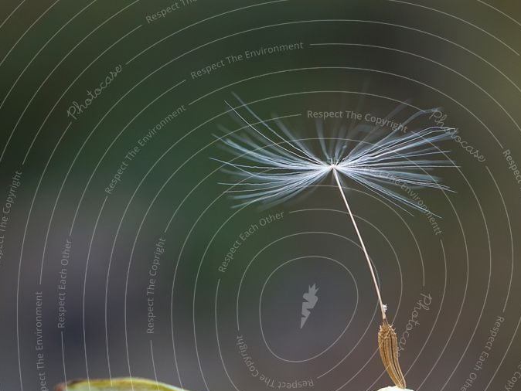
Pixel (x=212, y=267) and the dandelion seed seen at (x=337, y=158) are 0.7 inches apart.
The estimated depth of the brown seed body from the camera is 2.1 inches.
The camera is separated from the dandelion seed by 2.4 inches.
The photo places pixel (x=390, y=89) at a depth of 3.0 inches.
Pixel (x=212, y=267) has a depth from the camera of 2.9 inches.
Pixel (x=405, y=243) is at a depth of 3.0 inches.
Relative to the camera, pixel (x=482, y=275) sits at a depth of 3.0 inches.
